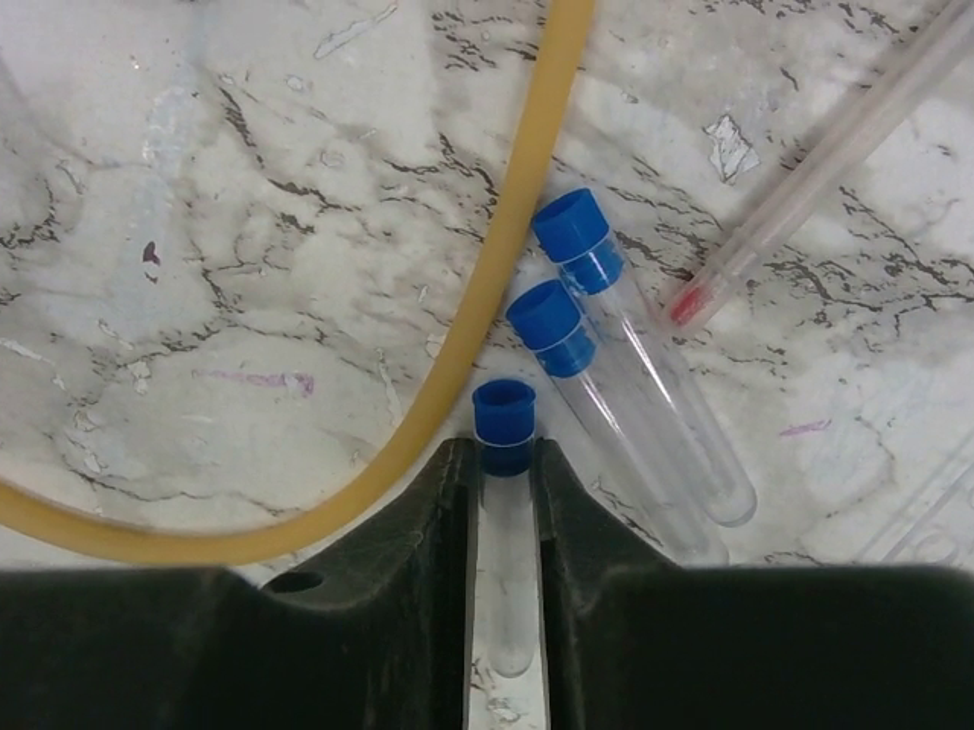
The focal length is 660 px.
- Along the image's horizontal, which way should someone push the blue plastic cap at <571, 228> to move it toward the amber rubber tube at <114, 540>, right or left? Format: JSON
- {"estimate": "left"}
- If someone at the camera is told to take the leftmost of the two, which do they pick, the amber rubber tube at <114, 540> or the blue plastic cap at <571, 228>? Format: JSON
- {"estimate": "the amber rubber tube"}
